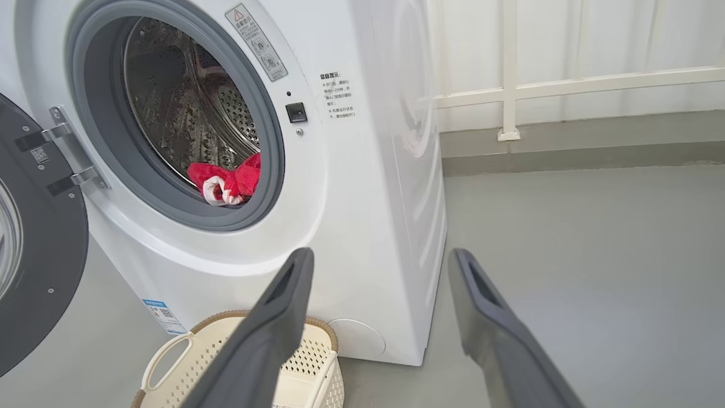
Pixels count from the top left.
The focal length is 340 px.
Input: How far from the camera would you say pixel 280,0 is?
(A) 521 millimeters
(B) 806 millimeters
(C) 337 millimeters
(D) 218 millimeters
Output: (C) 337 millimeters
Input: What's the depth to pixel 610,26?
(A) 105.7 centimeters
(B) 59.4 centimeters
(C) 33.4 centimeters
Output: (A) 105.7 centimeters
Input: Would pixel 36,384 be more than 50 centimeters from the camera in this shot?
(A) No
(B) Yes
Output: (B) Yes
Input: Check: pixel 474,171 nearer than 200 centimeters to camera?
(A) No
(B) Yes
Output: (B) Yes
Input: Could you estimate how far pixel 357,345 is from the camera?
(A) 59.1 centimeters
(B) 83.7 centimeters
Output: (A) 59.1 centimeters
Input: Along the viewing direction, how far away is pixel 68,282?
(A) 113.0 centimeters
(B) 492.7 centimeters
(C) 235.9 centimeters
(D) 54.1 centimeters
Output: (D) 54.1 centimeters
